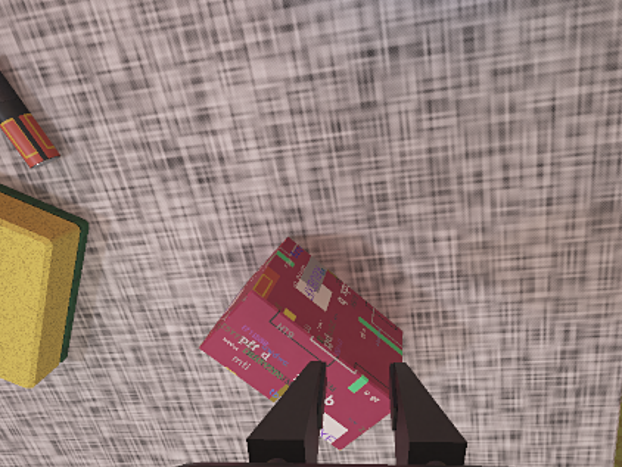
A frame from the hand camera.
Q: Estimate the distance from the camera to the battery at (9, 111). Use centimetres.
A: roughly 21.5 cm
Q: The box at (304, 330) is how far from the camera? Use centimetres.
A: roughly 17.5 cm
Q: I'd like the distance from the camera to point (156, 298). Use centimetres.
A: roughly 25.6 cm
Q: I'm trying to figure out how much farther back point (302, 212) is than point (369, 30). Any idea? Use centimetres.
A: roughly 3.9 cm
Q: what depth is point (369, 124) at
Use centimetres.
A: roughly 19.2 cm
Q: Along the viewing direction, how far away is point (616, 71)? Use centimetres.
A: roughly 16.1 cm
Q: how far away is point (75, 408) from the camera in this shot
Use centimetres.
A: roughly 30.7 cm
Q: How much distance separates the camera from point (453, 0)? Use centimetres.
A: roughly 16.6 cm
